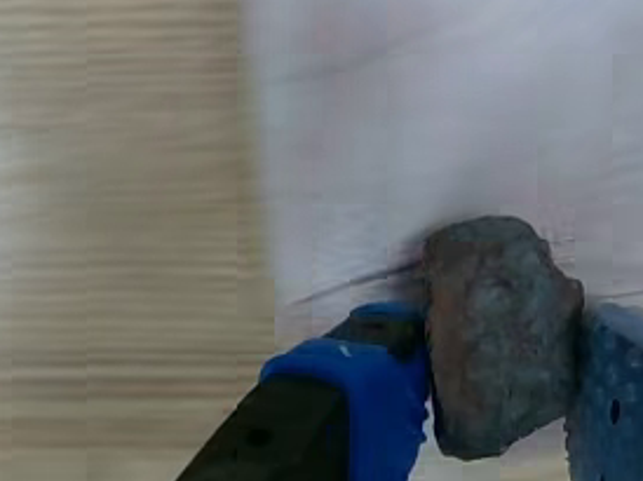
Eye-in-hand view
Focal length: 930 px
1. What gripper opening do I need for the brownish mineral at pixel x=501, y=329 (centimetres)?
Around 2.2 cm, I'd say.
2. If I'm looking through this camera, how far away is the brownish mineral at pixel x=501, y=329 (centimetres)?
It's about 12.9 cm away.
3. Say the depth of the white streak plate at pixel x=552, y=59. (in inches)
The depth is 4.0 in.
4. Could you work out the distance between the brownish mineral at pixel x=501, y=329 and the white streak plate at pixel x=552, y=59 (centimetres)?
That's roughly 4.1 cm.
